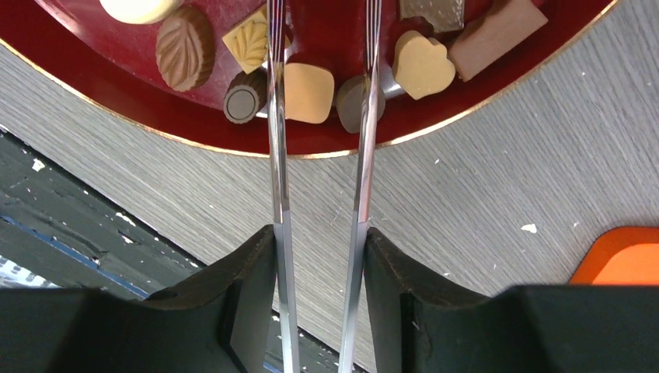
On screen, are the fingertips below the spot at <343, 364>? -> no
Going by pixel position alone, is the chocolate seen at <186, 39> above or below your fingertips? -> above
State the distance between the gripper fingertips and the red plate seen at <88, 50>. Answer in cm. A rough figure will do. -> 14
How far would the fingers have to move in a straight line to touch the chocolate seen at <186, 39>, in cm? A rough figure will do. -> 10
